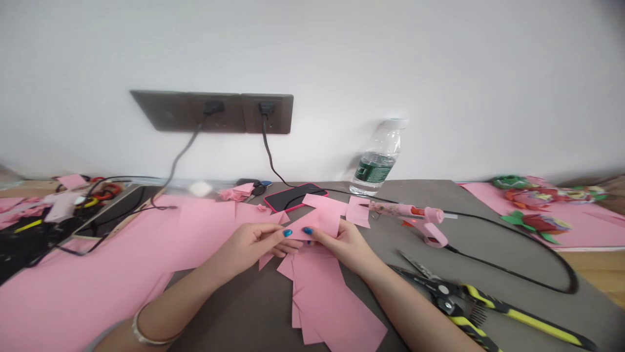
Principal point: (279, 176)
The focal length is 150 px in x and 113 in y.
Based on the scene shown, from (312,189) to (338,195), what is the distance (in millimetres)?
62

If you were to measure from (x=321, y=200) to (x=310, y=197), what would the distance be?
27 millimetres

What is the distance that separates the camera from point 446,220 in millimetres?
309

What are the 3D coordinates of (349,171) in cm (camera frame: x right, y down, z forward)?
(18.2, -1.8, 39.6)

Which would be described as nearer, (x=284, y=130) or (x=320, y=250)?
(x=320, y=250)

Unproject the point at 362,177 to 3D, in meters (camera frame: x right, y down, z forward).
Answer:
(0.187, 0.002, 0.341)

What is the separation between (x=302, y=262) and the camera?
24.1 centimetres

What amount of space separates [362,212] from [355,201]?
3.4cm

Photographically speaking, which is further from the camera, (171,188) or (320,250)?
(171,188)

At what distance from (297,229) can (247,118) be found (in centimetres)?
26.3

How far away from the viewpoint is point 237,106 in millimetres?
253

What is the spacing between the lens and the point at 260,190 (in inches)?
15.00

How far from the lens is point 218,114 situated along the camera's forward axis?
0.266 metres

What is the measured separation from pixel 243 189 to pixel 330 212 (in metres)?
0.205

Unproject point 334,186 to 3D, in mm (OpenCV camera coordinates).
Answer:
(150, 34, 417)

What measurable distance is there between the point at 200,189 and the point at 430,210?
0.442 m

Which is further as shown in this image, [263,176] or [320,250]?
[263,176]

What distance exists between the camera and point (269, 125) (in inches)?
11.05

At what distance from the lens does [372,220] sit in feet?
1.015

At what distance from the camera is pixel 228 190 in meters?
0.367

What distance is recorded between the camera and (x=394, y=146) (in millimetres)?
281
